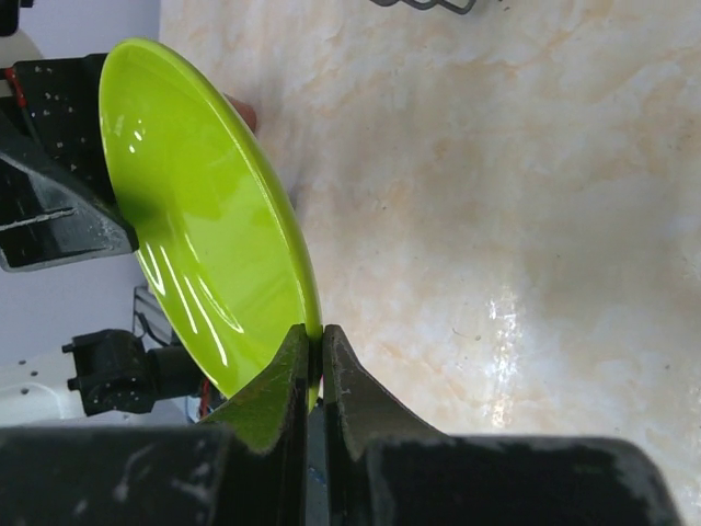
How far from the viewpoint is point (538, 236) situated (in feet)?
0.856

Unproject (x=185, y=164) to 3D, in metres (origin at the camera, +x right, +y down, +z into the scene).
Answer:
(-0.066, -0.039, 0.188)

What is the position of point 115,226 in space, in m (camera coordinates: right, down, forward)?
(-0.105, -0.016, 0.206)

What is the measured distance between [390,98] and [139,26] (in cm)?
62.6

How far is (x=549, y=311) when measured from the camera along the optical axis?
0.257 m

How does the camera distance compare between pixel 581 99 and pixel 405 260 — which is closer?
pixel 581 99

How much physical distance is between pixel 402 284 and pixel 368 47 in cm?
18.3

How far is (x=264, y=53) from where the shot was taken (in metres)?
0.482

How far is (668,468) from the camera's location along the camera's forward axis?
0.215 meters

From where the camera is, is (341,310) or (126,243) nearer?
(126,243)

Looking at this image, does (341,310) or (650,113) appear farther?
(341,310)

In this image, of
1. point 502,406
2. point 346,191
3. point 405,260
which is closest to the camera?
point 502,406

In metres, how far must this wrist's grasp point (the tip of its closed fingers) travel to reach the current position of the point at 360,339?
0.227

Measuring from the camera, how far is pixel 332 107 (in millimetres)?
397

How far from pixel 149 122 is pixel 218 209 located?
0.043 metres

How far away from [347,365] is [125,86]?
13.9 cm

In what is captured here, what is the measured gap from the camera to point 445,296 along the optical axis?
1.015 feet

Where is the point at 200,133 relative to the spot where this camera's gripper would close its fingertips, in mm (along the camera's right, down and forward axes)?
(-44, -68, 19)

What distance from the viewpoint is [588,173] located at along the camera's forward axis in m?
0.241

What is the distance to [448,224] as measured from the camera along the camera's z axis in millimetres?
307

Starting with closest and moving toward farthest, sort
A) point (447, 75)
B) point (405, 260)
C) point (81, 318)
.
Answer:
point (447, 75) < point (405, 260) < point (81, 318)

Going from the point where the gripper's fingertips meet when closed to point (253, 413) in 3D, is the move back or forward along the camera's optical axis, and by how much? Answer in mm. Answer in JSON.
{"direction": "back", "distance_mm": 70}

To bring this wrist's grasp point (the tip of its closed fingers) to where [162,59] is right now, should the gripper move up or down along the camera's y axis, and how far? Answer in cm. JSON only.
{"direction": "up", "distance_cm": 8.2}

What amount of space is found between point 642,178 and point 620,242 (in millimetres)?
31

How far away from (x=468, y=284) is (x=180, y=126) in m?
0.193

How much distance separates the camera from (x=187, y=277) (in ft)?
0.741

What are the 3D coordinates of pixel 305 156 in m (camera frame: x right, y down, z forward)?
(-0.042, -0.097, 0.429)
